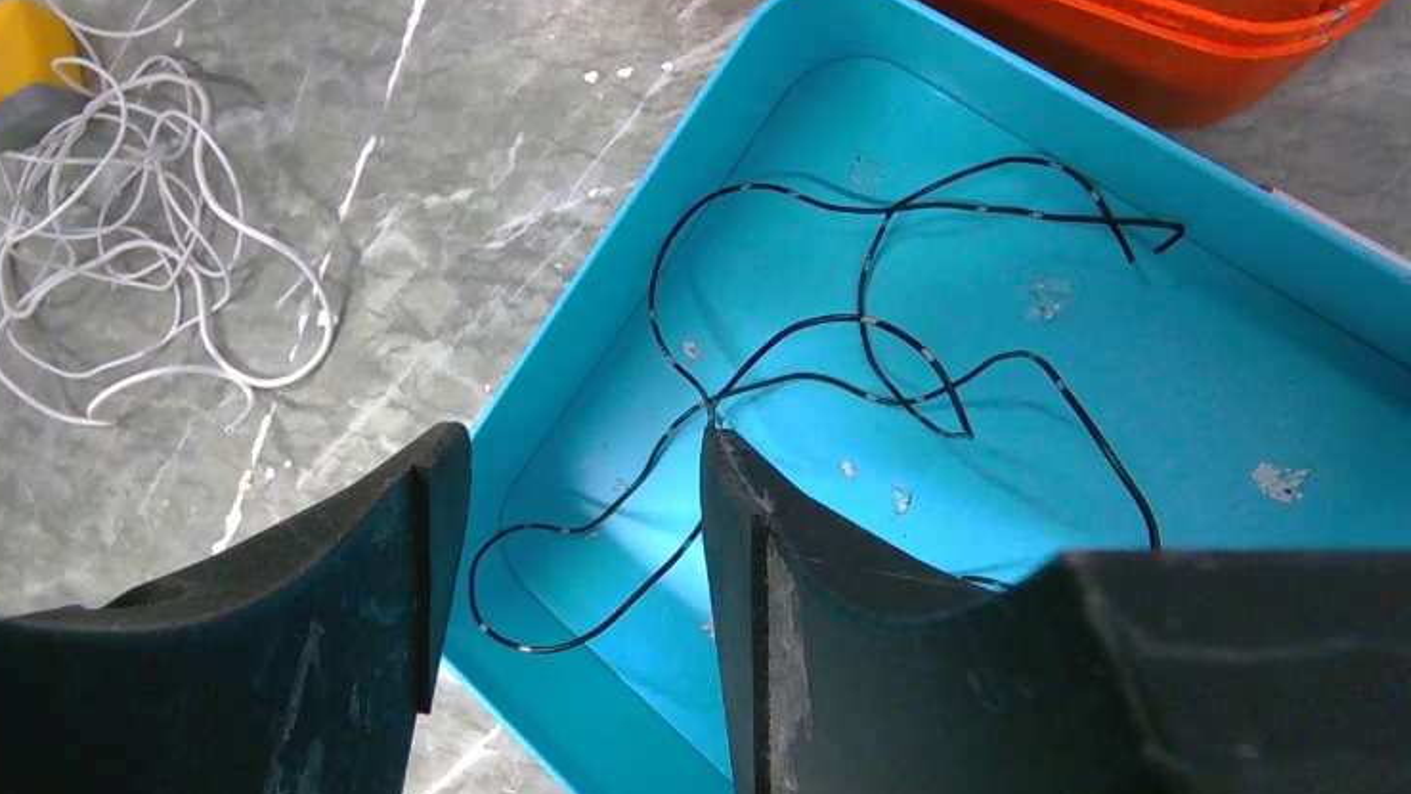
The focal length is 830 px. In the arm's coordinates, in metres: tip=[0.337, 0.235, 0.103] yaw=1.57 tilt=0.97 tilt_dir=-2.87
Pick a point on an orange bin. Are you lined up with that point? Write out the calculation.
Orange bin: at (1176, 39)
Going straight down, the gripper lands at: (713, 424)
Offset right in the picture ~ 0.103 m
Offset up in the picture ~ 0.076 m
Picture right, in the arm's axes = (cos(yaw), sin(yaw)) = (cos(1.57), sin(1.57)) = (0.001, 1.000)
Picture up, in the arm's axes = (-sin(yaw), cos(yaw)) = (-1.000, 0.001)
Move = offset right * picture right + offset up * picture up = 0.103 * (0.001, 1.000) + 0.076 * (-1.000, 0.001) = (-0.076, 0.103) m
Target = tip + move = (0.337, 0.235) + (-0.076, 0.103) = (0.261, 0.338) m
Distance to move = sqrt((-0.076)**2 + 0.103**2) = 0.128 m
Lined up (within 0.02 m)? 0.128 >= 0.02, so no
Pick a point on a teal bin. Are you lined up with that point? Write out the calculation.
Teal bin: at (1228, 345)
Going straight down, the gripper lands at: (713, 424)
Offset right in the picture ~ 0.123 m
Offset up in the picture ~ 0.021 m
Picture right, in the arm's axes = (cos(yaw), sin(yaw)) = (cos(1.57), sin(1.57)) = (0.001, 1.000)
Picture up, in the arm's axes = (-sin(yaw), cos(yaw)) = (-1.000, 0.001)
Move = offset right * picture right + offset up * picture up = 0.123 * (0.001, 1.000) + 0.021 * (-1.000, 0.001) = (-0.021, 0.123) m
Target = tip + move = (0.337, 0.235) + (-0.021, 0.123) = (0.316, 0.358) m
Distance to move = sqrt((-0.021)**2 + 0.123**2) = 0.125 m
Lined up (within 0.02 m)? 0.125 >= 0.02, so no
